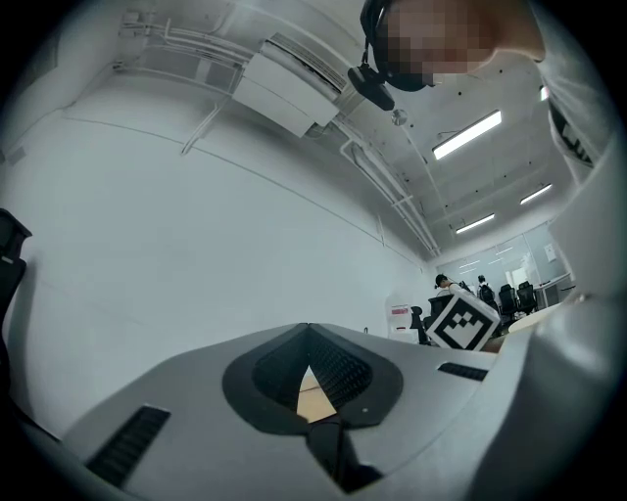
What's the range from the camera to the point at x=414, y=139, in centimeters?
196 cm
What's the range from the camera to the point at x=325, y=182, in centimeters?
177 cm
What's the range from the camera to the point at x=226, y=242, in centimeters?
80 cm
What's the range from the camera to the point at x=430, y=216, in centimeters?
392 cm
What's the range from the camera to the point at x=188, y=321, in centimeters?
55 cm
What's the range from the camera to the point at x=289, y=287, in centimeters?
97 cm
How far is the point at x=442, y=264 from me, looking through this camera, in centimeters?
427 cm
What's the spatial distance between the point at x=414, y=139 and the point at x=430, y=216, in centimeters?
290 cm
